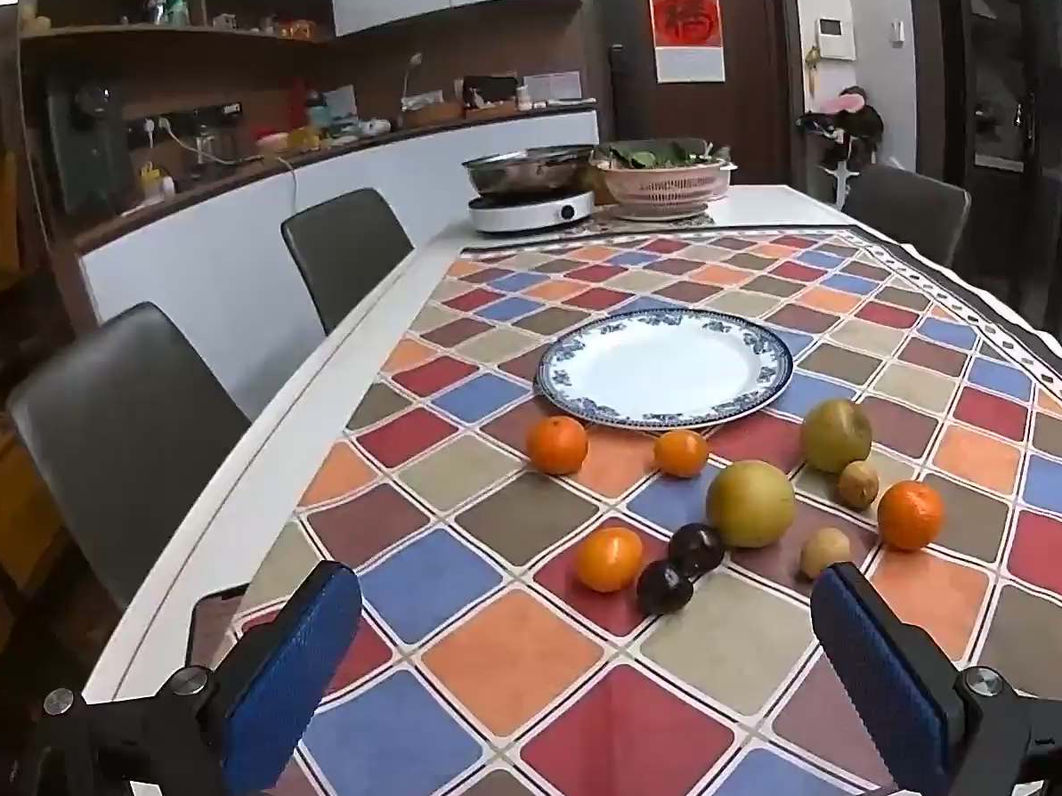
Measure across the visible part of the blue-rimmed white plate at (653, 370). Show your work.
Actual span ≈ 21.8 cm
Edge pixels: (537, 381), (791, 355)
Apparent span = √((791 − 537)² + (381 − 355)²) = 255 px
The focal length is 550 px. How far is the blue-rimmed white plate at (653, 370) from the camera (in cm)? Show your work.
Depth = focal length × actual span ÷ apparent span = 550 × 21.8 ÷ 255 = 47.0 cm
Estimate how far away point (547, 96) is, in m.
2.05
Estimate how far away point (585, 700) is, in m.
0.22
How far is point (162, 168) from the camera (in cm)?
112.6
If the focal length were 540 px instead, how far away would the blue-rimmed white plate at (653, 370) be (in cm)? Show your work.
Depth = focal length × actual span ÷ apparent span = 540 × 21.8 ÷ 255 = 46.2 cm
